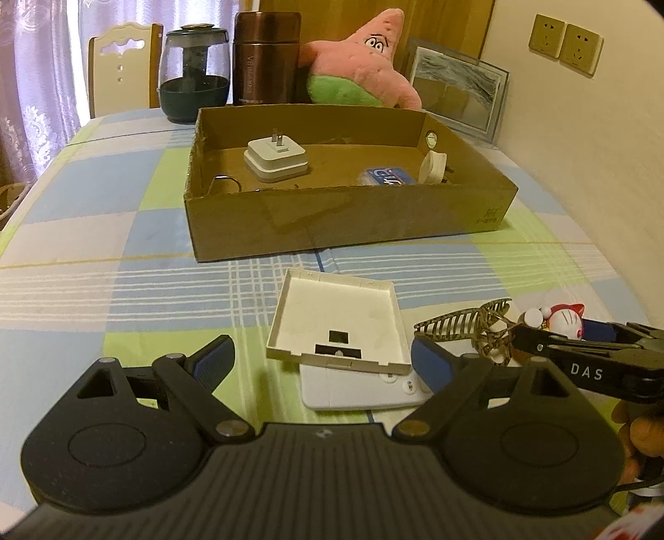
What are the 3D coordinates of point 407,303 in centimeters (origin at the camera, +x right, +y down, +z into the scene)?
(6.7, 3.1, 24.2)

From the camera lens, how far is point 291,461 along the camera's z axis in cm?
5.0

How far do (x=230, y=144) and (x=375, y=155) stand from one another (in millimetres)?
202

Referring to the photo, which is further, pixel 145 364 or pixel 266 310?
pixel 266 310

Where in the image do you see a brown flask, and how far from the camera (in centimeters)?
(266,54), 39.2 centimeters

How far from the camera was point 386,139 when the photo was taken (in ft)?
1.45

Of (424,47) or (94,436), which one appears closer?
(94,436)

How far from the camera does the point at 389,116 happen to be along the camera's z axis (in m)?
0.41

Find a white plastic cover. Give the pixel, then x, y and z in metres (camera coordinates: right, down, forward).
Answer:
(336, 320), at (0.009, 0.038, 0.207)

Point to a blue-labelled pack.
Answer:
(390, 177)

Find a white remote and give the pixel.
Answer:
[357, 391]

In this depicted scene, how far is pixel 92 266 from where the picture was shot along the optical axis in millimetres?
219

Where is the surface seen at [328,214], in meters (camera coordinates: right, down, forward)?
(0.004, -0.039, 0.244)

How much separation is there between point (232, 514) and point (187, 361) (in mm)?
67

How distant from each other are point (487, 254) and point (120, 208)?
397mm

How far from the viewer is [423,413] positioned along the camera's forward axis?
0.07m

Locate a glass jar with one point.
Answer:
[193,75]

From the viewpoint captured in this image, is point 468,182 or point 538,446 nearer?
point 538,446

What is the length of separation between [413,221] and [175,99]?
406 mm

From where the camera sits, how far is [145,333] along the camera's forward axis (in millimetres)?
189

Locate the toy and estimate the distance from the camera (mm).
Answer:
[565, 320], 191 mm

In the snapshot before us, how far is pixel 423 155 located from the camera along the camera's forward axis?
451 mm

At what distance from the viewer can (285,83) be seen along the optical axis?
1.462 ft
